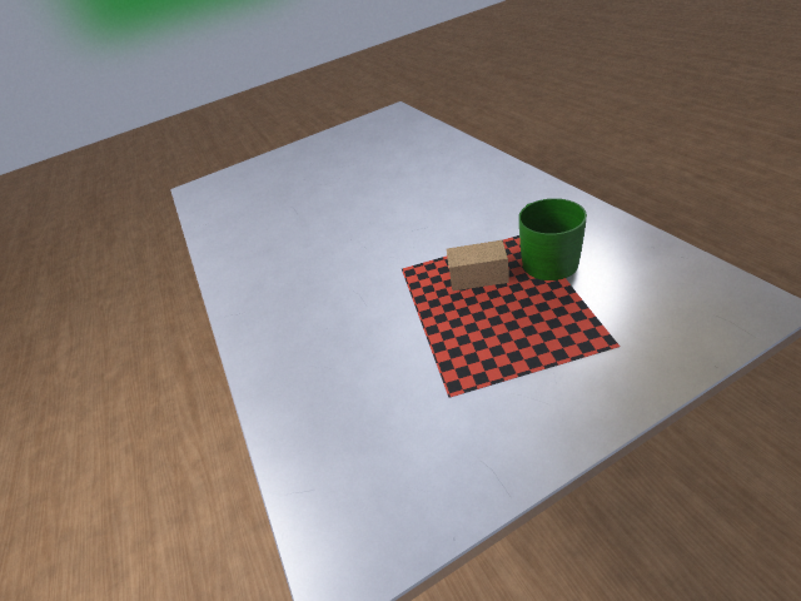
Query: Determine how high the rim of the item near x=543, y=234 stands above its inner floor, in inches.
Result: 3.3
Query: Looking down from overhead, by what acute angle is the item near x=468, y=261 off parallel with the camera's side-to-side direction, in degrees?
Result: 1
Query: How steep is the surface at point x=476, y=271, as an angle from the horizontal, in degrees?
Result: 90
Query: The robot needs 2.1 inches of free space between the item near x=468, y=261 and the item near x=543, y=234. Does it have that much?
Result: No.
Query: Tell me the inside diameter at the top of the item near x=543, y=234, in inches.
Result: 3.7
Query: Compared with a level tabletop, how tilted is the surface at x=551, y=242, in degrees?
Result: 88
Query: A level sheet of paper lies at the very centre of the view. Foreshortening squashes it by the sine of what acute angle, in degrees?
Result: 41
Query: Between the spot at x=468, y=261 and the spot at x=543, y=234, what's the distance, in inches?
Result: 4.7
